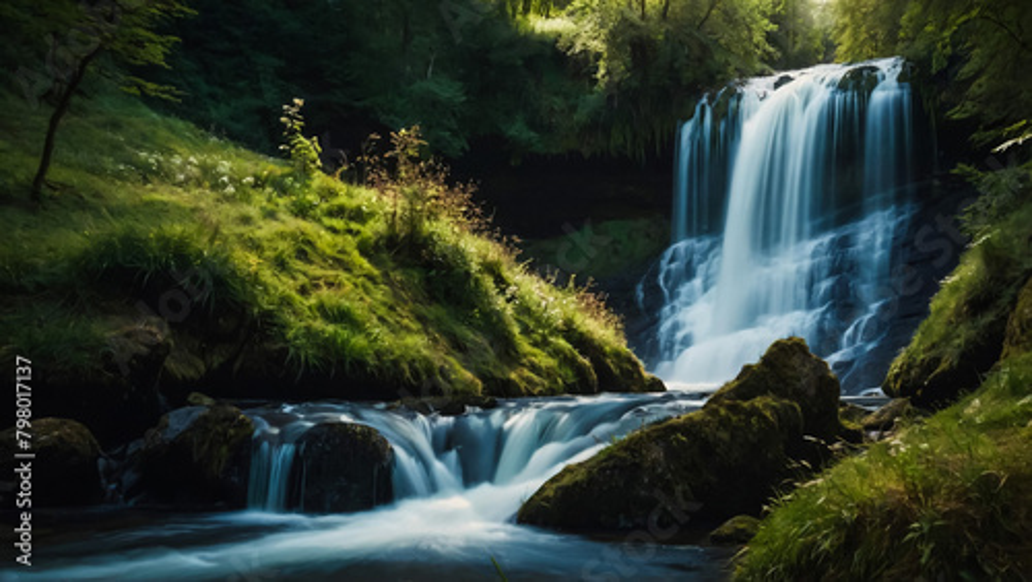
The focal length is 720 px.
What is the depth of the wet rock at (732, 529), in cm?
423.8
